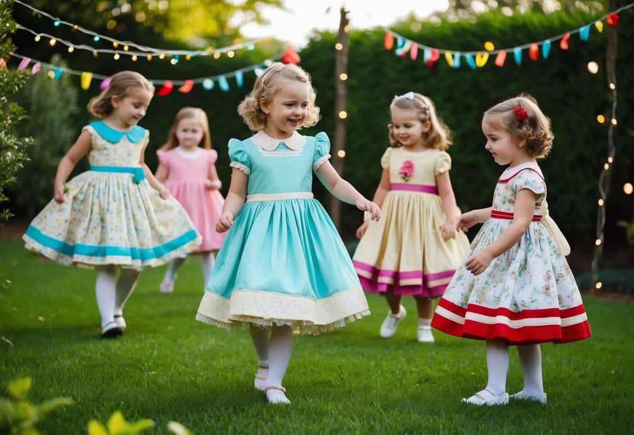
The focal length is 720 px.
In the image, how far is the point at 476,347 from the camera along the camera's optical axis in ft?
15.2

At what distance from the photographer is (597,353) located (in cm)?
443

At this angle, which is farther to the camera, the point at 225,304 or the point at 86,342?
the point at 86,342

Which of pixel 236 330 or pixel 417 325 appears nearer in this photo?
pixel 236 330

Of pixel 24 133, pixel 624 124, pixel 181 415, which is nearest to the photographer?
pixel 181 415

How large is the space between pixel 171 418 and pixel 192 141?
4370 mm

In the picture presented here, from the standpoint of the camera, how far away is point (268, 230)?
3.21m

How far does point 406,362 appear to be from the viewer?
13.5 ft

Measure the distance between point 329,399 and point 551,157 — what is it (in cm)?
554

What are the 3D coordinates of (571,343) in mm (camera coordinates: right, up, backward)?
(1677, -831, -4734)

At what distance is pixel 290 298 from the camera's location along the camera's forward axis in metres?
3.04

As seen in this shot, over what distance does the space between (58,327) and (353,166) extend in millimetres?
5295

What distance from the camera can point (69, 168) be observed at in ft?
15.4

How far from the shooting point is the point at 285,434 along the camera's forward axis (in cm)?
258

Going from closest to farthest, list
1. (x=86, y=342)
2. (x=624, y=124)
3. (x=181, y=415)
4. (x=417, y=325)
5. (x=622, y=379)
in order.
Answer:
1. (x=181, y=415)
2. (x=622, y=379)
3. (x=86, y=342)
4. (x=417, y=325)
5. (x=624, y=124)

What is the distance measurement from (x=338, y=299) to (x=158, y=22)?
1392 centimetres

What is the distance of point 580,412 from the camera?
120 inches

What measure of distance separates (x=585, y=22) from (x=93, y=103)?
529 cm

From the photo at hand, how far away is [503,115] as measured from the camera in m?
3.21

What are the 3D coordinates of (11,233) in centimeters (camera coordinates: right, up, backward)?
(-524, -28, -1237)

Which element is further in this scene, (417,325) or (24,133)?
(24,133)

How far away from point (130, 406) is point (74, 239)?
2019 mm

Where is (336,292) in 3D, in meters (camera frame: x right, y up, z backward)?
(0.09, -0.33, -3.14)
